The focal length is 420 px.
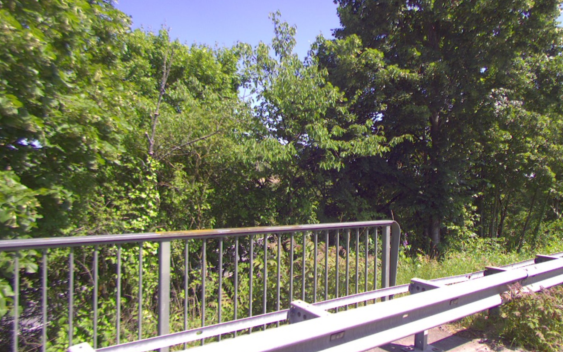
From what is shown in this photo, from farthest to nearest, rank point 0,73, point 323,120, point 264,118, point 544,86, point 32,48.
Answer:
point 544,86, point 264,118, point 323,120, point 0,73, point 32,48

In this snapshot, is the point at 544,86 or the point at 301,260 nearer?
the point at 301,260

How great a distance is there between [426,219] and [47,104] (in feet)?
32.5

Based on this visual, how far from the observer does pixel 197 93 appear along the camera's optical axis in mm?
10960

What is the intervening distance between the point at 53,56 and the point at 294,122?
189 inches

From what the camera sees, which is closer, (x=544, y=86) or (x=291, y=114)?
(x=291, y=114)

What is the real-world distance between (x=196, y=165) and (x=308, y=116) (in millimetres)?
2304

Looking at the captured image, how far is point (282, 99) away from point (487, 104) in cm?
455

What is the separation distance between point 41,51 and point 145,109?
17.5 ft

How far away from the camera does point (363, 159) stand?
374 inches

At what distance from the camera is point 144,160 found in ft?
25.5

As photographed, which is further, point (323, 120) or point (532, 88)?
point (532, 88)

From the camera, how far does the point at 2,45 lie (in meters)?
3.62

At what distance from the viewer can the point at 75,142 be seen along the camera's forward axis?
4753mm

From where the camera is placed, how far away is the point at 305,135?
8.18 meters

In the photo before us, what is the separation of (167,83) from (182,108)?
2950mm

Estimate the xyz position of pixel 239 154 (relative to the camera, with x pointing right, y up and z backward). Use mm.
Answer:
(-743, 359, -7668)

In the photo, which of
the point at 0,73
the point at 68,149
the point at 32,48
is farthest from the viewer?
the point at 68,149

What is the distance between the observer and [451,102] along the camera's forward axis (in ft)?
31.5

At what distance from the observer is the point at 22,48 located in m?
3.61

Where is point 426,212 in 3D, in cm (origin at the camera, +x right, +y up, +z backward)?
(366, -89, -1034)

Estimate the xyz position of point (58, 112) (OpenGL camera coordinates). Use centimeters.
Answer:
(-223, 61, -451)

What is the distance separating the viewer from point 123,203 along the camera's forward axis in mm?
5977
